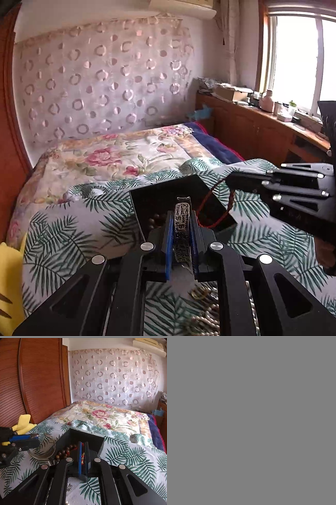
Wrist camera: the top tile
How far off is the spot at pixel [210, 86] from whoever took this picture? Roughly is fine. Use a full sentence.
Looking through the camera, the spot at pixel [210, 86] is about 1.9 meters away.
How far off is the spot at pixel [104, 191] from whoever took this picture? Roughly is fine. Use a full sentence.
Looking through the camera, the spot at pixel [104, 191] is about 0.6 meters away.
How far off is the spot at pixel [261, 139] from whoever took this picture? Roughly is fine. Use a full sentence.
Looking through the camera, the spot at pixel [261, 139] is about 1.3 meters away.
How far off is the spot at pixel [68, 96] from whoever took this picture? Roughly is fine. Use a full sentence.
Looking through the camera, the spot at pixel [68, 96] is about 1.5 meters away.
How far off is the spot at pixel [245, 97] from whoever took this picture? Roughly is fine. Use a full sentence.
Looking through the camera, the spot at pixel [245, 97] is about 1.5 meters away.
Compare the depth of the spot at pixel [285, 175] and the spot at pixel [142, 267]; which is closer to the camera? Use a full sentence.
Of the spot at pixel [285, 175] and the spot at pixel [142, 267], the shallower in depth is the spot at pixel [142, 267].
